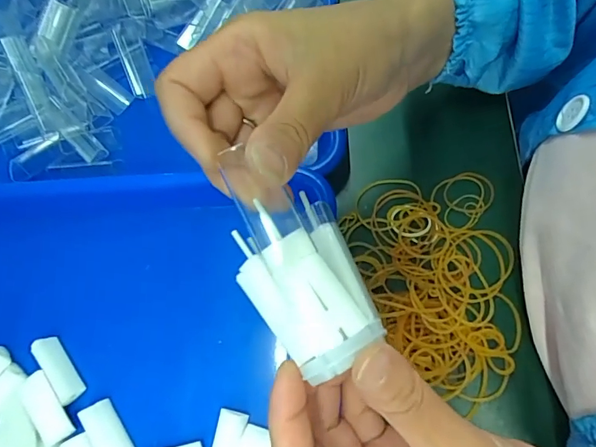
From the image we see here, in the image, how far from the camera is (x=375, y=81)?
0.187 metres

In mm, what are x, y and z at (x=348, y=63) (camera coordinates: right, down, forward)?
(20, -65, 179)

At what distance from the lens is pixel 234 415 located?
0.278 metres

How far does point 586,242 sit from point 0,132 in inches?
16.39

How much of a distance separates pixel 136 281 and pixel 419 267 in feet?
0.664

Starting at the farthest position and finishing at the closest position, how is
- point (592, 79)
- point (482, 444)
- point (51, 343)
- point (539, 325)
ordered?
point (51, 343) → point (539, 325) → point (592, 79) → point (482, 444)

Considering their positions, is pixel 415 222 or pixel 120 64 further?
pixel 120 64

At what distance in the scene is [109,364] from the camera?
0.308 metres

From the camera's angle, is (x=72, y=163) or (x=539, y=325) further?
(x=72, y=163)

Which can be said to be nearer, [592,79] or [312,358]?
[312,358]

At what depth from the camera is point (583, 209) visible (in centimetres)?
21.7

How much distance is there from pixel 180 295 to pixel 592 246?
0.254m

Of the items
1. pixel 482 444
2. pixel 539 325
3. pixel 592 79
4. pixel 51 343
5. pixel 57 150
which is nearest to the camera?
pixel 482 444

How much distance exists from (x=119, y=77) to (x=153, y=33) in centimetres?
4.7

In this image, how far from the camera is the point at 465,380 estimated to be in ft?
0.908

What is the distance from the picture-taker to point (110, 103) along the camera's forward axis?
0.367m

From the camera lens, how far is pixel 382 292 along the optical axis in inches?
11.75

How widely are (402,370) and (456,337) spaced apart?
13.4 centimetres

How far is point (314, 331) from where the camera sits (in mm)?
166

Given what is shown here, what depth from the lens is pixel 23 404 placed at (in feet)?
0.966

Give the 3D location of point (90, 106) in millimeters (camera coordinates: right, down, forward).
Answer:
(-168, -95, 359)

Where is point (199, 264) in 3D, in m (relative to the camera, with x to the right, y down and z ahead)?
(-0.070, 0.030, 0.317)

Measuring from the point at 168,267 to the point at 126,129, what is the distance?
0.128 m
